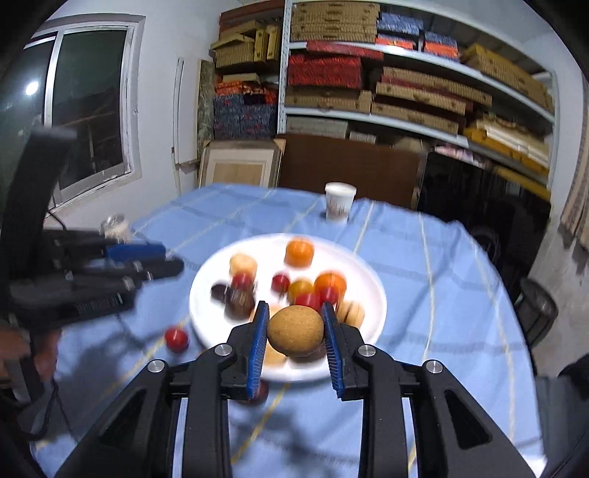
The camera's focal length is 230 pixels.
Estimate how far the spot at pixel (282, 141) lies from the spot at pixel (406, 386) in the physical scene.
Around 57.0 in, point to point.
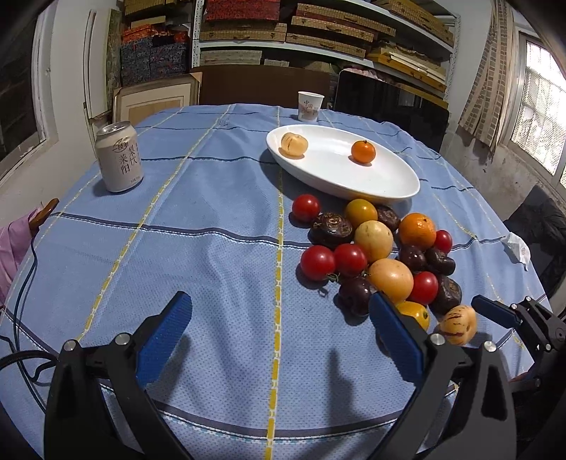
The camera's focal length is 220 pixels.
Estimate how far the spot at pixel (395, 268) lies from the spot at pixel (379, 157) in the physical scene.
Around 11.5 in, point to point.
